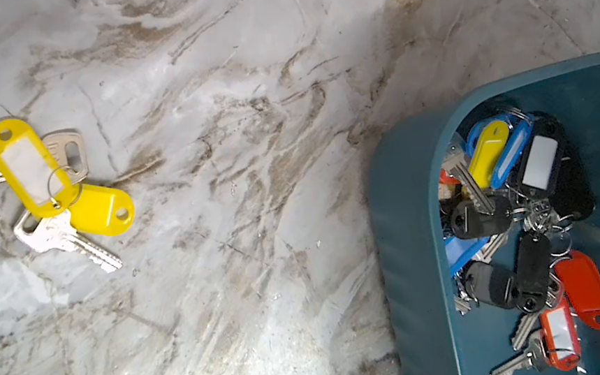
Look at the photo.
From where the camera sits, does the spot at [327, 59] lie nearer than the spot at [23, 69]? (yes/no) No.
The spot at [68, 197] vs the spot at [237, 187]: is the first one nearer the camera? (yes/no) Yes.
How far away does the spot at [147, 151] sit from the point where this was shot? 22.6 cm.
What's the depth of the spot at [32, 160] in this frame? 19.4 cm.
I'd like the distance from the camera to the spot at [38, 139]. 19.7 cm.
